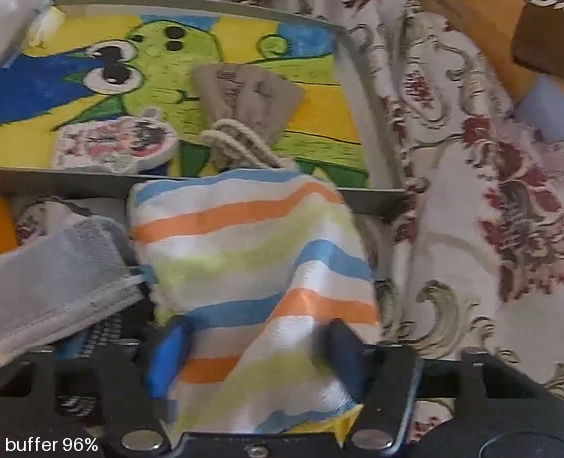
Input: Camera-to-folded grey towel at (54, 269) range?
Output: I'd say 14.4 centimetres.
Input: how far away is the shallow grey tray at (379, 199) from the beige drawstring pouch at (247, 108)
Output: That's roughly 11.4 centimetres.
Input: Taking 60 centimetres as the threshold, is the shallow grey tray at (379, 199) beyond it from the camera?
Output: no
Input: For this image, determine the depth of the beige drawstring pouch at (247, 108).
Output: 27.3 centimetres from the camera.
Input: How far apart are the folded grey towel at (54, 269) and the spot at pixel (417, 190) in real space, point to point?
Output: Roughly 26.2 centimetres in a straight line.
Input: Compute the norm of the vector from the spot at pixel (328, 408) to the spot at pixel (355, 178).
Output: Roughly 21.9 centimetres.
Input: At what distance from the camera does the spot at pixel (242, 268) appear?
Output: Close to 15.9 centimetres.
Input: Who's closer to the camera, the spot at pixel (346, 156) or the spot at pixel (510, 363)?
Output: The spot at pixel (510, 363) is nearer the lens.
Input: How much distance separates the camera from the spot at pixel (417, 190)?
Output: 30.1 centimetres.
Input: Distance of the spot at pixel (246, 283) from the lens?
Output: Approximately 15.5 centimetres.
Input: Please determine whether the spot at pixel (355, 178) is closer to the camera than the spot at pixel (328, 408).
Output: no
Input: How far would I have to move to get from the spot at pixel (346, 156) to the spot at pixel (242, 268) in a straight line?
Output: Estimated: 20.1 centimetres.
